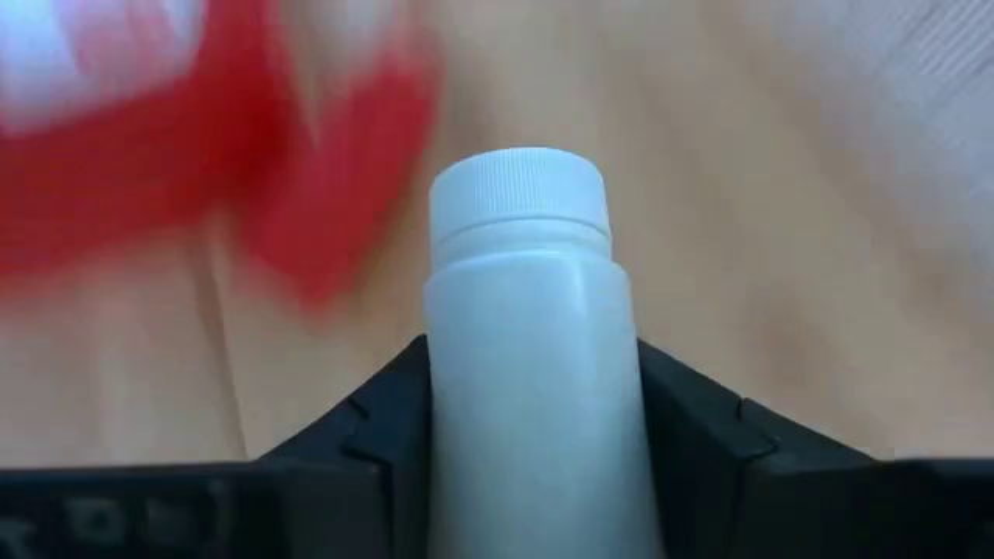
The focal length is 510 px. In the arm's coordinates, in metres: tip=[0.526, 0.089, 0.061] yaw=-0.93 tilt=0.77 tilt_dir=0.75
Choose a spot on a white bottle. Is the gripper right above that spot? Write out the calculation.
White bottle: pixel (528, 387)
Spot straight below the gripper: (543, 366)
Error right in the image ≈ -0.001 m
Error up in the image ≈ -0.010 m
Image right, in the arm's axes = (cos(yaw), sin(yaw)) = (cos(-0.93), sin(-0.93)) = (0.598, -0.802)
Image up, in the arm's axes = (-sin(yaw), cos(yaw)) = (0.802, 0.598)
Move = error right × image right + error up × image up = -0.001 × (0.598, -0.802) + (-0.010) × (0.802, 0.598) = (-0.009, -0.005) m
Target = tip + move = (0.526, 0.089) + (-0.009, -0.005) = (0.517, 0.084) m
Length of the move = √((-0.009)² + (-0.005)²) = 0.010 m
Lined up (within 0.02 m)? 0.010 < 0.02, so yes
